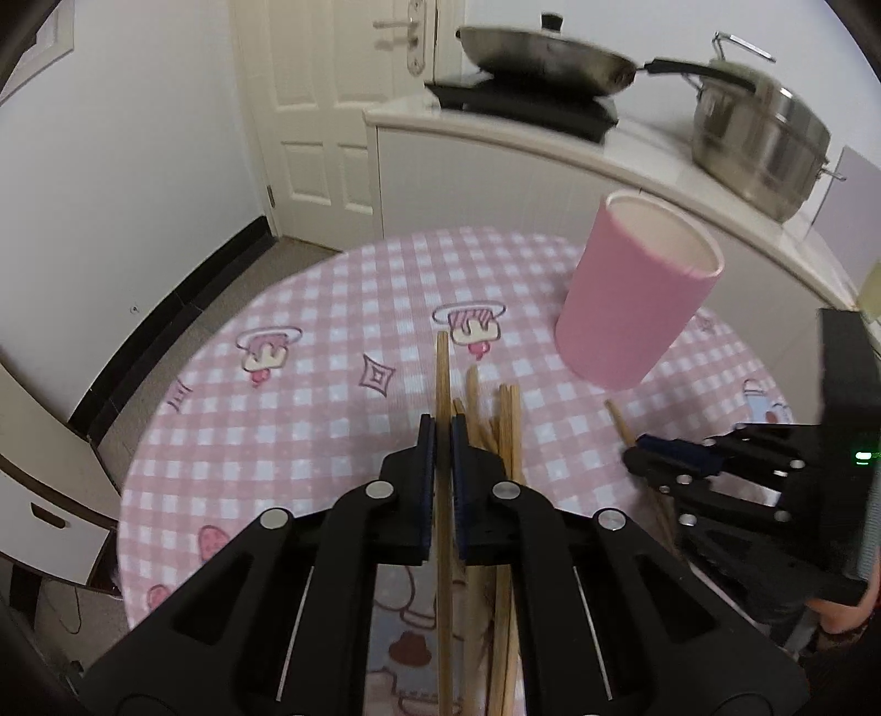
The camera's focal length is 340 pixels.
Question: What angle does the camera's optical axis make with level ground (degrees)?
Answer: 54 degrees

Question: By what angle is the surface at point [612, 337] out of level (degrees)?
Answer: 88 degrees

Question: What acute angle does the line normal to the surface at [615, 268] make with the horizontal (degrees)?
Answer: 1 degree

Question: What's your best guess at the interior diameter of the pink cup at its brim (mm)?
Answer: 78 mm

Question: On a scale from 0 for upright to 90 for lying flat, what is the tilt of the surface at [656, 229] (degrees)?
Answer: 21 degrees

